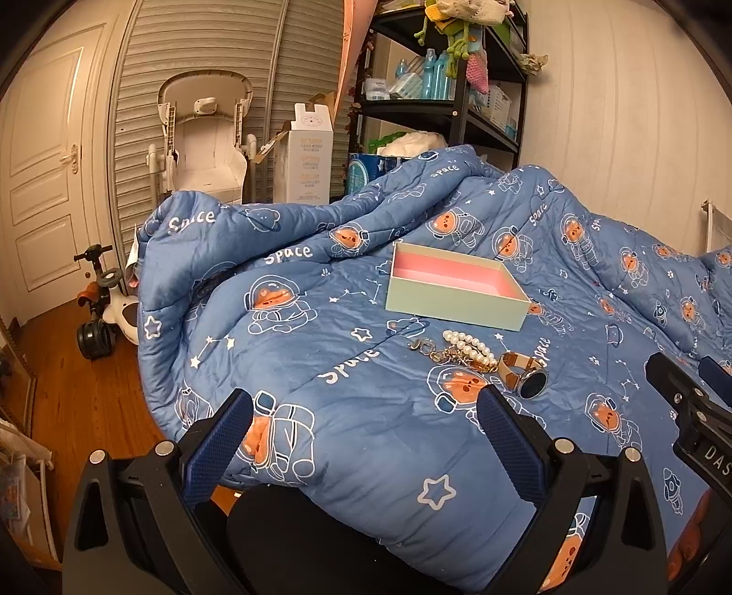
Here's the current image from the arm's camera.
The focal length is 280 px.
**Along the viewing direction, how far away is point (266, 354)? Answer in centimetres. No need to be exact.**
I'd estimate 25 cm.

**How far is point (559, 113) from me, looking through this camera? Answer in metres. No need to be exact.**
It's about 0.93 m away.

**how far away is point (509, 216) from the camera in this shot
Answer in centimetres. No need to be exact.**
Somewhere near 51 cm.

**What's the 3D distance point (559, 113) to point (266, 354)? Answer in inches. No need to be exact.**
67 in or so.

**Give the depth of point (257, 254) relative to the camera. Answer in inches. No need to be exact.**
Depth: 15 in.

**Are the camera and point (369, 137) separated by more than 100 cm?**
Yes

